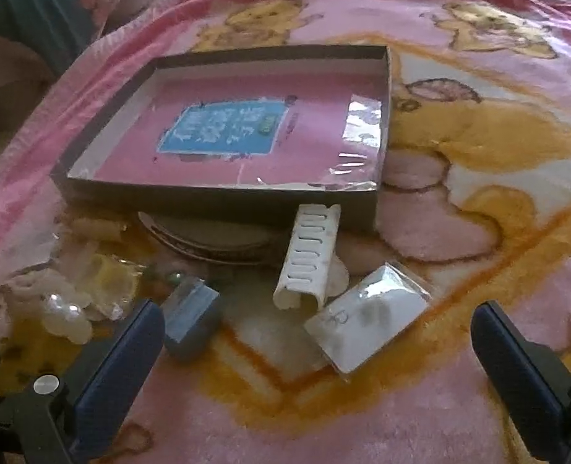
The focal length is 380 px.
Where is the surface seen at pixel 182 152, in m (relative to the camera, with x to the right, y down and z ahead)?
(-0.100, -0.075, 0.351)

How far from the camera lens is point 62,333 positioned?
229 mm

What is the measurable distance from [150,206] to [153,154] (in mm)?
86

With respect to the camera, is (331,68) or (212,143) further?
(331,68)

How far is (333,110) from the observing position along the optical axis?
1.162ft

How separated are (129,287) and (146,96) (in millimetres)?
289

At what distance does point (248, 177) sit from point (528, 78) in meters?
0.347

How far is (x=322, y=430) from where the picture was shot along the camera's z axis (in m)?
0.180

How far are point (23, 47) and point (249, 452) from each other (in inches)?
24.91

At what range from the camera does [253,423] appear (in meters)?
0.187

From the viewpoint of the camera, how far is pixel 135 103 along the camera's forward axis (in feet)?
1.375

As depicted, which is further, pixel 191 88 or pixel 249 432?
pixel 191 88

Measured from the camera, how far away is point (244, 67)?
16.68 inches

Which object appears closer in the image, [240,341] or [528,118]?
[240,341]

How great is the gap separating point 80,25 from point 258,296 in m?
0.564

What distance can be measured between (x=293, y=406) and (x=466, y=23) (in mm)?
560

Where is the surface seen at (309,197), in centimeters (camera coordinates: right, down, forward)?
(1.5, -2.3, 24.5)

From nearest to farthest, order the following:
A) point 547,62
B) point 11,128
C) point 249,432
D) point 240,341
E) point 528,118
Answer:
point 249,432
point 240,341
point 528,118
point 547,62
point 11,128

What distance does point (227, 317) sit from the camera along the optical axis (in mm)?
234

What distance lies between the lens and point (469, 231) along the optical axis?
249 millimetres

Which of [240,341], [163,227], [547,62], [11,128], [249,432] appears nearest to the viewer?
[249,432]

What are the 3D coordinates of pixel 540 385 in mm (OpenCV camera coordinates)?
(59, 38, 70)

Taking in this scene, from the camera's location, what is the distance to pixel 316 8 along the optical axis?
55.2 centimetres
